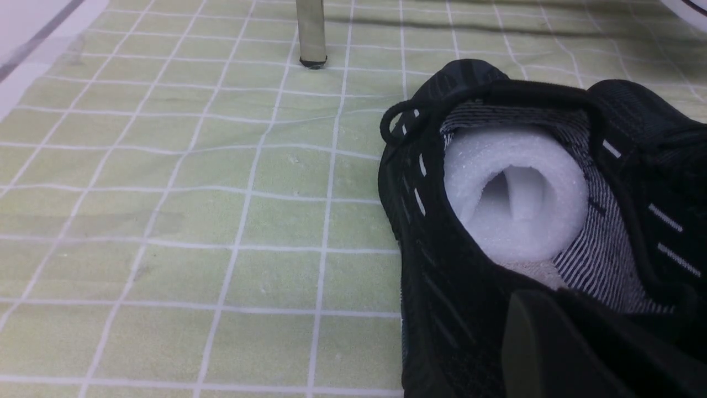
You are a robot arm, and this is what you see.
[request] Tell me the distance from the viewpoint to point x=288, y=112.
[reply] ~36.6 cm.
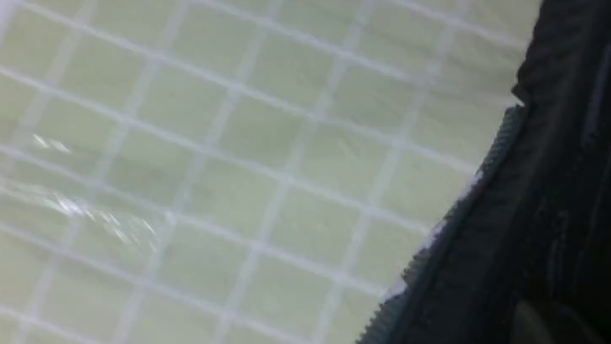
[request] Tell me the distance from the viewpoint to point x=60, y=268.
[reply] ~39.8 cm.
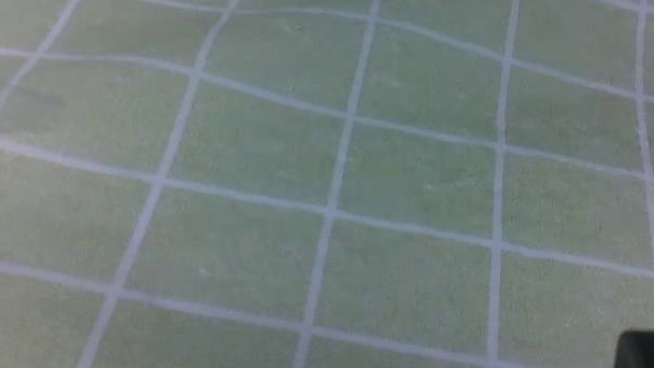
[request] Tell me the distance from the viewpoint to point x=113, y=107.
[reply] ~28.9 cm.
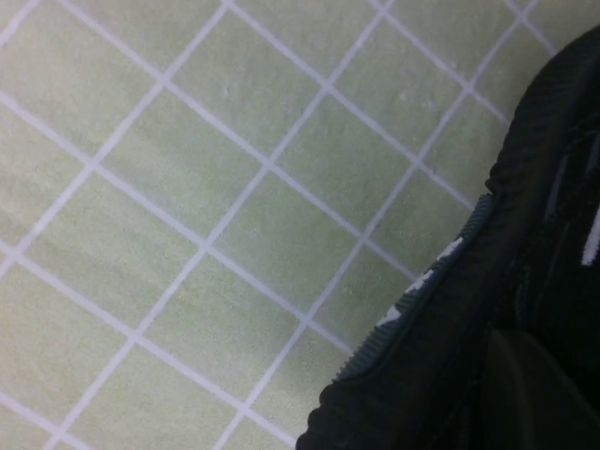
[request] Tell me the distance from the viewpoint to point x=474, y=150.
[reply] ~24.1 cm.
